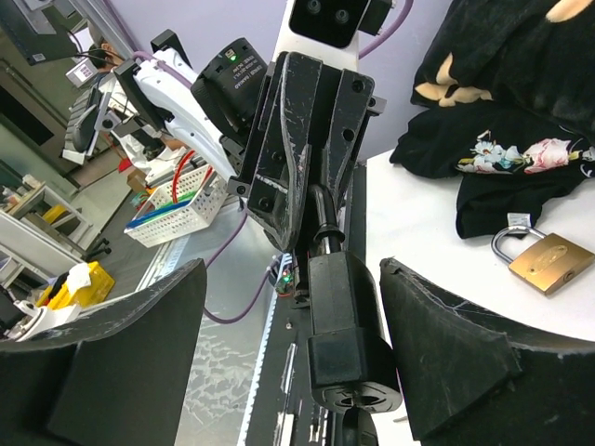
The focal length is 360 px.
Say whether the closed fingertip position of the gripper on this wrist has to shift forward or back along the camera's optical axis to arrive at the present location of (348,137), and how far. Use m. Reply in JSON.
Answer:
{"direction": "forward", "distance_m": 0.062}

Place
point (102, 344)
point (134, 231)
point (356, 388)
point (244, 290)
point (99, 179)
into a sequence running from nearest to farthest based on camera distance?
point (102, 344) < point (356, 388) < point (244, 290) < point (134, 231) < point (99, 179)

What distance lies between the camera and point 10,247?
3175 millimetres

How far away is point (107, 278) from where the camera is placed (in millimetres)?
3019

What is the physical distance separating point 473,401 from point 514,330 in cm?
1.8

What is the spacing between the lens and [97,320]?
0.277 ft

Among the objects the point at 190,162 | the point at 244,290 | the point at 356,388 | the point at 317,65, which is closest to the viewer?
the point at 356,388

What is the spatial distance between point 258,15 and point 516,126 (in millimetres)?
469

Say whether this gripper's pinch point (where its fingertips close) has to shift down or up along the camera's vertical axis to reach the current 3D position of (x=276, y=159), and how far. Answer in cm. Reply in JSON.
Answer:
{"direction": "up", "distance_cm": 5.6}

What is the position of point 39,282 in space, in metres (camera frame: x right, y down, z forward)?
(-2.417, 0.551, 3.367)

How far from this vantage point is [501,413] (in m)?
0.065

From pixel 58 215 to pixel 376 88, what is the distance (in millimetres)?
4363

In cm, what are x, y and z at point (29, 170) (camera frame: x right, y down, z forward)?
(-337.3, -67.6, 451.8)

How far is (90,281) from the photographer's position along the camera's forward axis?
2876mm

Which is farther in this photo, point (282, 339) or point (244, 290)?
point (244, 290)

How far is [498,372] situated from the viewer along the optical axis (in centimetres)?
6.3

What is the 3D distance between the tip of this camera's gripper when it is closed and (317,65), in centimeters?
12.6

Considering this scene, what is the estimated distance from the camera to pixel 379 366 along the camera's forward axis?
4.20 inches

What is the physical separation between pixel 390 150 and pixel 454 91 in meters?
0.178

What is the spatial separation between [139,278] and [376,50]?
2694mm

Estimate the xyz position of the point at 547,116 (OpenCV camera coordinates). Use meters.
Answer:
(0.325, -0.140, 0.467)

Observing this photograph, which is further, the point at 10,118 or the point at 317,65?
the point at 10,118

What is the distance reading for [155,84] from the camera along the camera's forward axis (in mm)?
425

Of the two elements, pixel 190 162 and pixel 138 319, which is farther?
pixel 190 162

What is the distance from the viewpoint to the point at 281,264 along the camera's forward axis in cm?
67.1

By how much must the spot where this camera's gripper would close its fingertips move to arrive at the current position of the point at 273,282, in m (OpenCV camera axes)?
(-0.040, 0.086, 0.494)

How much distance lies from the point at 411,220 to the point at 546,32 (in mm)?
291
